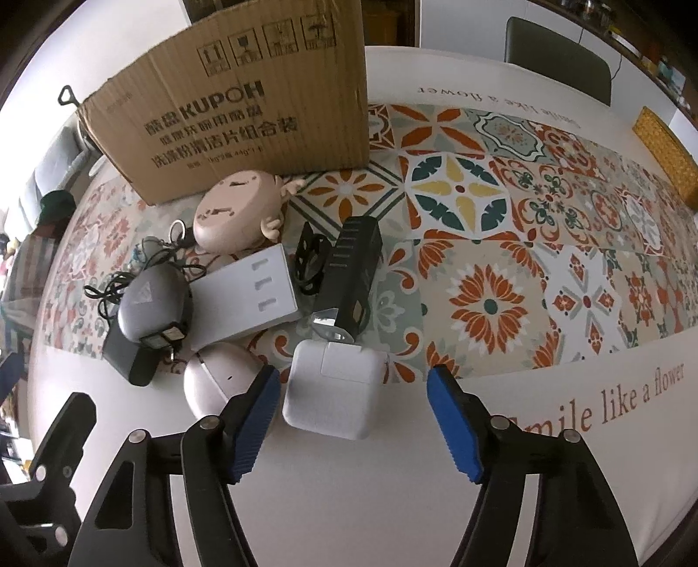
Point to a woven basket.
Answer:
(666, 148)

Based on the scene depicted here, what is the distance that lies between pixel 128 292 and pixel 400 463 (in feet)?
0.630

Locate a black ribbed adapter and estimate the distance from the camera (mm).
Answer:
(353, 271), 139 mm

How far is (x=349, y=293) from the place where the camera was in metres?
0.134

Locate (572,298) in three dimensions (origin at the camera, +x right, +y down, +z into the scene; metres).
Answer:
(0.161, -0.002, 0.150)

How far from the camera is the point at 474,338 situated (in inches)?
5.83

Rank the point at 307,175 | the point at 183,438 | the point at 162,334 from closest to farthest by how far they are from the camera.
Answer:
1. the point at 183,438
2. the point at 162,334
3. the point at 307,175

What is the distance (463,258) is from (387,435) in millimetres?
120

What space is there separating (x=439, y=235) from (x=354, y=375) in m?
0.114

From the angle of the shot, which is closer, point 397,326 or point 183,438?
point 183,438

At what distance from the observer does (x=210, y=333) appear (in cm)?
14.5

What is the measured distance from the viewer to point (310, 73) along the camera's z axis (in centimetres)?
11.7

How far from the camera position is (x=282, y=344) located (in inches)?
6.18

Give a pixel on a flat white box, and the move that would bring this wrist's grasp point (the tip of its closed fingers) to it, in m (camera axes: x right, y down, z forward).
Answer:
(247, 300), offset (-0.063, -0.036, 0.021)

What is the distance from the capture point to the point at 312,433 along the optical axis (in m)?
0.137

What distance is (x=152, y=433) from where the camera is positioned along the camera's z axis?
0.139m

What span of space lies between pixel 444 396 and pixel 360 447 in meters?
0.068

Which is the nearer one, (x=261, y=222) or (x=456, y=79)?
(x=261, y=222)

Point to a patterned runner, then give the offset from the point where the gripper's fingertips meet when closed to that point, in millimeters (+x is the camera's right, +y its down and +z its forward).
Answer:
[523,262], offset (120, -64, 34)

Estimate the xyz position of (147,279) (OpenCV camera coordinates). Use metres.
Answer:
(-0.125, -0.013, 0.128)

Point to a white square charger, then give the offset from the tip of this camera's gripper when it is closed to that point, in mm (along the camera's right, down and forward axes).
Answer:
[333, 395], offset (-10, 6, -14)

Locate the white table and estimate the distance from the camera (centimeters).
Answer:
(371,502), 11.9 centimeters

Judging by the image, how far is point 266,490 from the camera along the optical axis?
0.125 meters
